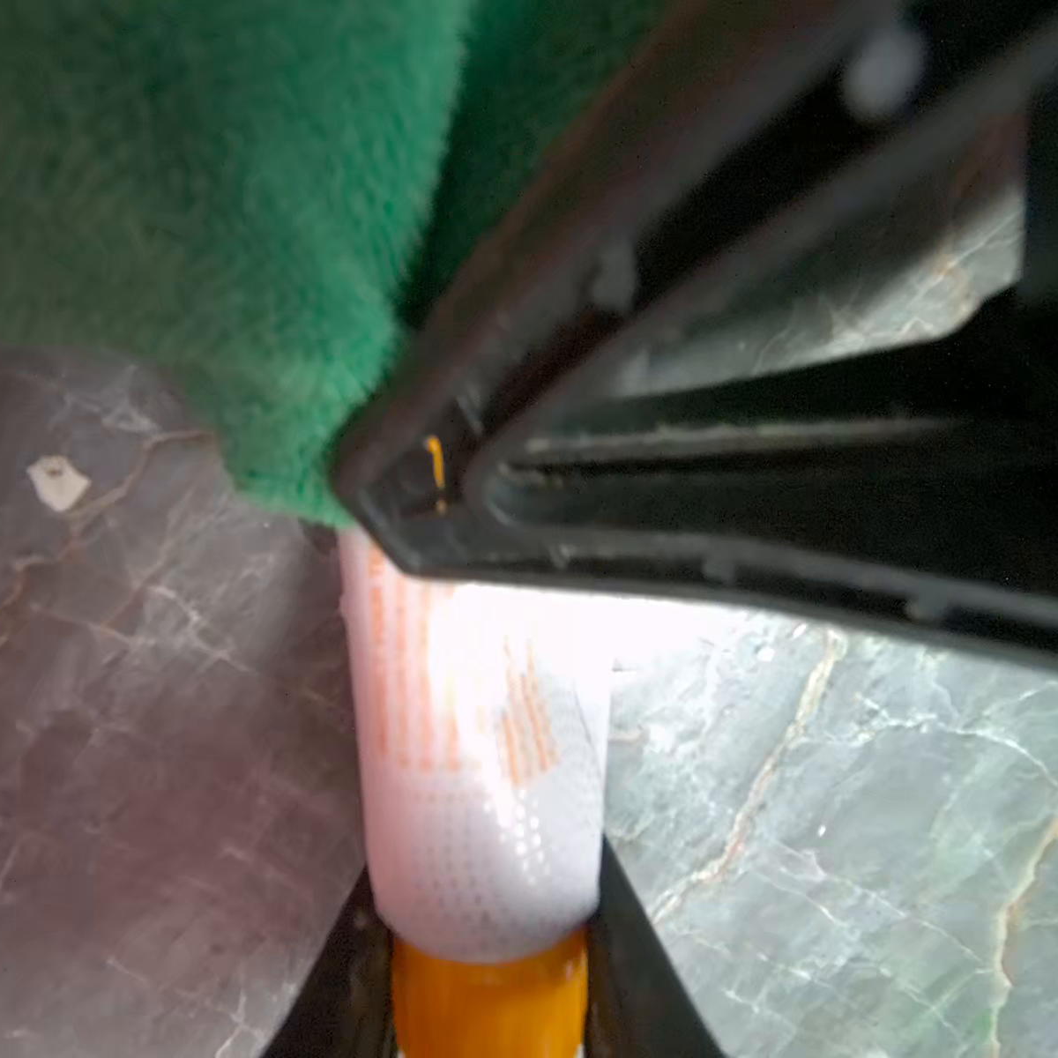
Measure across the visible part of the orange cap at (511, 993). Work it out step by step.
Physical size ~ 2.4 cm
Opposite edges: (391, 993), (587, 993)
Apparent size = 587 - 391 = 196 px
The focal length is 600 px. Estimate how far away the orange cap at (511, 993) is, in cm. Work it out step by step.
Depth = focal length * physical size / apparent size = 600 * 2.4 / 196 = 7.3 cm
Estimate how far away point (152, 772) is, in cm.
9.2
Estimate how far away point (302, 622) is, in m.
0.090
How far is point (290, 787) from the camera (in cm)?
9.5
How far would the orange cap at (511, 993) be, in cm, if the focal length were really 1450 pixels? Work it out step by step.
Depth = focal length * physical size / apparent size = 1450 * 2.4 / 196 = 17.8 cm
